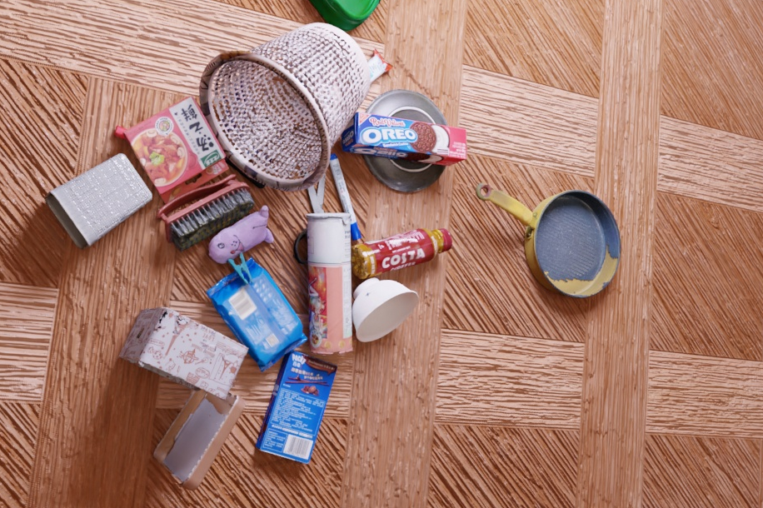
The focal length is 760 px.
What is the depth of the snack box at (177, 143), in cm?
111.9
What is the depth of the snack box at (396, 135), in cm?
125.1
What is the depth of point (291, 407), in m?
1.172
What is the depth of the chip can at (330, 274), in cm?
118.7
